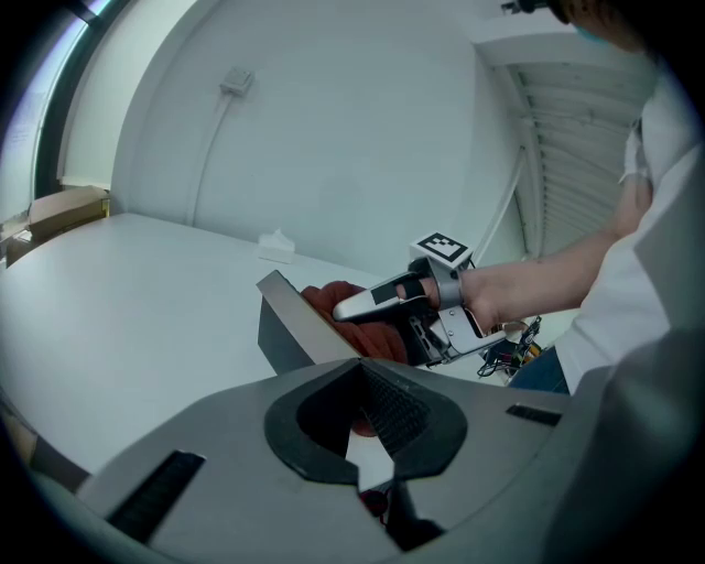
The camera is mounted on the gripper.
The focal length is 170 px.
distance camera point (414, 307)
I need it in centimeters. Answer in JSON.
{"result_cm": 18.6}
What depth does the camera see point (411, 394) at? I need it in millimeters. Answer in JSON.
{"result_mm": 64}
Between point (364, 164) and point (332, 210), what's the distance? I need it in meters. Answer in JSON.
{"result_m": 0.222}
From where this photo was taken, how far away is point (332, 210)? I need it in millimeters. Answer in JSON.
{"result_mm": 613}
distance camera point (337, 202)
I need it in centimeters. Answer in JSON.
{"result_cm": 60.3}
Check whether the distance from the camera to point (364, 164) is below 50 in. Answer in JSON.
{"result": true}
